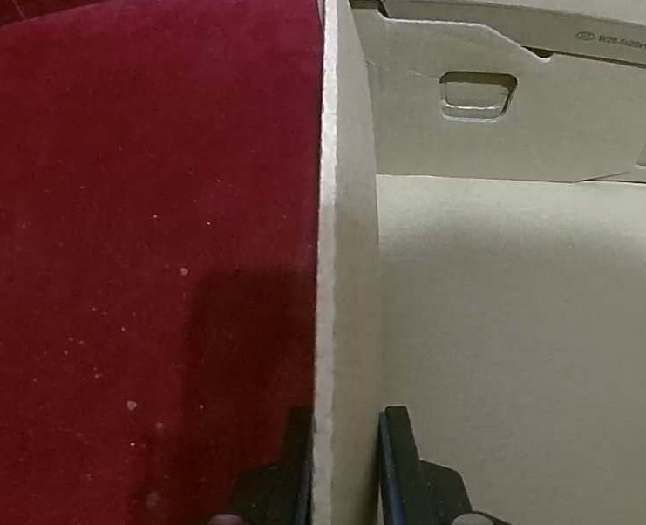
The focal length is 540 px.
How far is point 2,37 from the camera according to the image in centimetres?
35.9

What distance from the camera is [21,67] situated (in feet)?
1.07

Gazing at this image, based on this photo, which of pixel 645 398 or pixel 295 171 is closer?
pixel 645 398

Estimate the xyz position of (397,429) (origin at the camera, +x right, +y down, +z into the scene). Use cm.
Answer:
(1.5, 3.5, 10.8)

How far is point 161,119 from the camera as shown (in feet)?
0.92

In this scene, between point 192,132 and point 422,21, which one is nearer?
point 422,21

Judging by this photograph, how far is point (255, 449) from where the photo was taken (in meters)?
0.19

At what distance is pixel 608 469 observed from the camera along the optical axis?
0.18 meters

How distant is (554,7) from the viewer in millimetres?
158

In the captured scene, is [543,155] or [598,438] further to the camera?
[543,155]

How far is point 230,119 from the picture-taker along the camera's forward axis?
0.907ft

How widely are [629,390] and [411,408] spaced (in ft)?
0.30

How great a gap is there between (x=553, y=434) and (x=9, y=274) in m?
0.26

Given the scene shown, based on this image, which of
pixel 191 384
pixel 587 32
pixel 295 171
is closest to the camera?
pixel 587 32

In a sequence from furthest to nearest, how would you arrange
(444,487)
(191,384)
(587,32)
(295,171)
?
(295,171) → (191,384) → (587,32) → (444,487)

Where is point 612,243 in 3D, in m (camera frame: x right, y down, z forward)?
(0.133, -0.010, 0.223)

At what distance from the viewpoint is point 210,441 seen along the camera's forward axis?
0.619 ft

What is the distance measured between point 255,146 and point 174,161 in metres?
0.04

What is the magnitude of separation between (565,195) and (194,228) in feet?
0.57

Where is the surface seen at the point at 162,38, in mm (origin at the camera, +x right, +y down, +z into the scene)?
(-107, -149, 325)

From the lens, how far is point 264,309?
216mm

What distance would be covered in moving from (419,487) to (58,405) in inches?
6.60

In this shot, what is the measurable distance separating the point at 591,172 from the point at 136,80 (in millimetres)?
261
